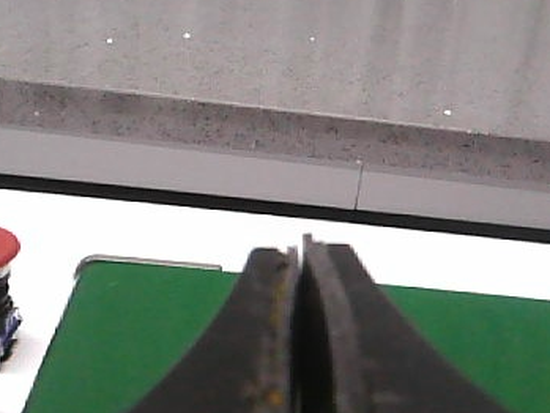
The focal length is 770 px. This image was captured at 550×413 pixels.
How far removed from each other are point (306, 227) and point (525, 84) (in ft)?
0.836

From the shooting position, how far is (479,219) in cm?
64.2

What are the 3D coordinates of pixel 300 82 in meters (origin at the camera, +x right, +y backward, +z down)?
(0.021, -0.638, -0.103)

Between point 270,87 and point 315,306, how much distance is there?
20.81 inches

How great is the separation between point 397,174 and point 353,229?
5.8 cm

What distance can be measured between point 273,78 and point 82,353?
1.085 ft

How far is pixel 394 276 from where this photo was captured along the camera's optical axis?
1.907 feet

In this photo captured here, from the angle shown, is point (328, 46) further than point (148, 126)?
Yes

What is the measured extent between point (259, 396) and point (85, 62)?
58.4 centimetres

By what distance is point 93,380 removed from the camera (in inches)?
14.28

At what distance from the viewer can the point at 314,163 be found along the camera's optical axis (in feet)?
2.012

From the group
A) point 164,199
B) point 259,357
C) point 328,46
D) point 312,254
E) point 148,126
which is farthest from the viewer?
point 328,46

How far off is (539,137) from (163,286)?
1.075 ft

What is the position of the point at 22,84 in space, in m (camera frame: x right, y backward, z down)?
(-0.189, -0.582, -0.092)

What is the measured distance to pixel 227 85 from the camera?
612 mm

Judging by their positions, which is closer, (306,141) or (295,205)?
(306,141)

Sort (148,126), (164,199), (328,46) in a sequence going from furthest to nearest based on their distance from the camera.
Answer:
(328,46) → (164,199) → (148,126)

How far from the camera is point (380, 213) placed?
641 millimetres

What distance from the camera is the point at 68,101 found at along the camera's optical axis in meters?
0.588

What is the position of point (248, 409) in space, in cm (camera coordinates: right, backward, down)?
(-0.2, -7.5, 1.9)

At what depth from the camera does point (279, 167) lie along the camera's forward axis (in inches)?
24.27

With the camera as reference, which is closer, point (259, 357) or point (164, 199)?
point (259, 357)

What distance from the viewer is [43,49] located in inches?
25.22
